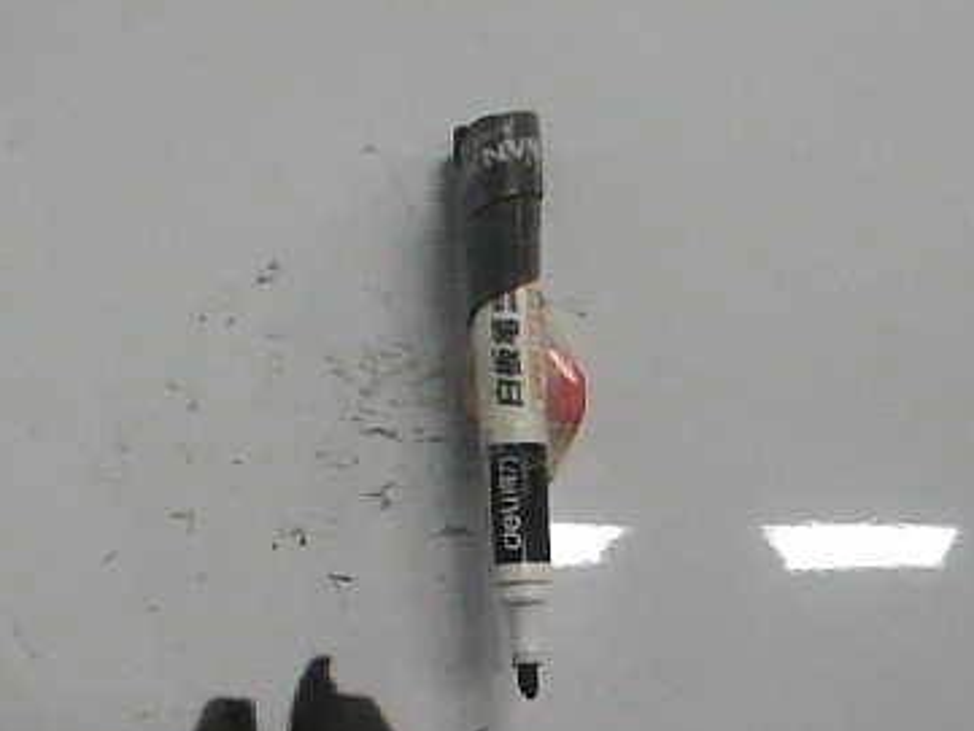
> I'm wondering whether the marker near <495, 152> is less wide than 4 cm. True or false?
true
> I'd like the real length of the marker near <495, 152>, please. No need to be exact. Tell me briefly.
Lengthwise, the marker near <495, 152> comes in at around 13 cm.
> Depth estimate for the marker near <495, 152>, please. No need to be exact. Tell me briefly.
The depth of the marker near <495, 152> is 31 cm.
